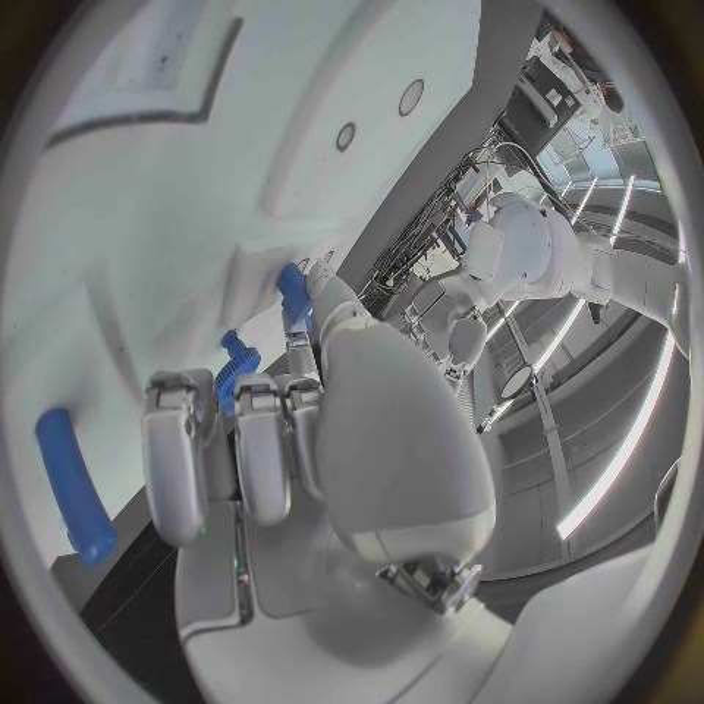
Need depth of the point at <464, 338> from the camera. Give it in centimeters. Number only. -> 21.1
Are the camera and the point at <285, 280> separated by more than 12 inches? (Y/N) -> N
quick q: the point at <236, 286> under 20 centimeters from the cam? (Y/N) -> Y
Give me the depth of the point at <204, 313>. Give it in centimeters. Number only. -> 9.3
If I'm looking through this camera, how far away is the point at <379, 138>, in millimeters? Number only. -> 90
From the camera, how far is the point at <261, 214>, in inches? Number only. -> 3.2
